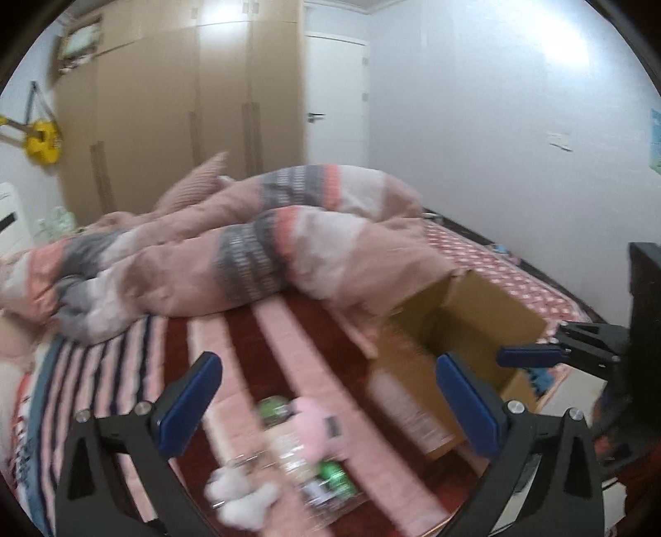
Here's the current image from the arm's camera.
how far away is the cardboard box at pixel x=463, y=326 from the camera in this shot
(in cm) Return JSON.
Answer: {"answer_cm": 32.8}
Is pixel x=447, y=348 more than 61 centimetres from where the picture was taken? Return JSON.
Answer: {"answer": false}
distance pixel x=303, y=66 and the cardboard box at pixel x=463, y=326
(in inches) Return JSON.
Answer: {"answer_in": 89.2}
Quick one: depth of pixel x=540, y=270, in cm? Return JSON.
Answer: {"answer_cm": 146.4}
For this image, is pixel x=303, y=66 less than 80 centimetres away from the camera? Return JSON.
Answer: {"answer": false}
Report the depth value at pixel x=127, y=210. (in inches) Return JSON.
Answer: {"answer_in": 58.4}
